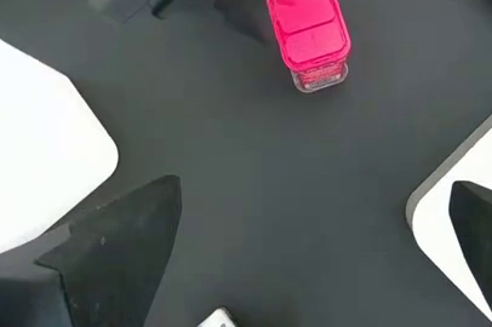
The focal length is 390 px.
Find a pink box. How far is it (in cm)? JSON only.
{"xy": [303, 7], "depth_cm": 28.0}
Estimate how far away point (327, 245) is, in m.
0.333
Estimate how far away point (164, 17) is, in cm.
37.8
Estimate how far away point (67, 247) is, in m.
0.064
